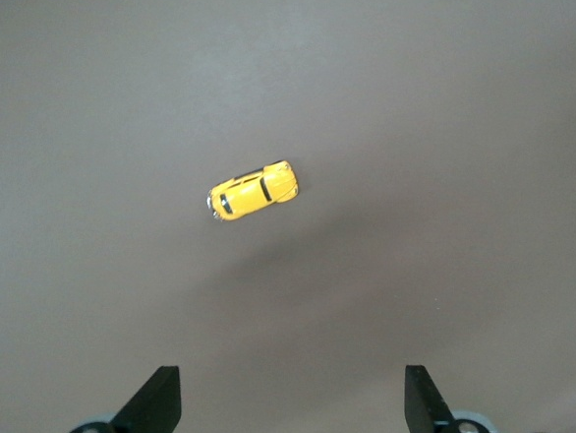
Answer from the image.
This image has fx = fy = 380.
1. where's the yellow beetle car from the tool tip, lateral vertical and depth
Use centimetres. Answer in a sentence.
Along the gripper's own axes, the yellow beetle car is offset from the fingertips by 7.1 centimeters left, 7.7 centimeters up and 28.7 centimeters forward.
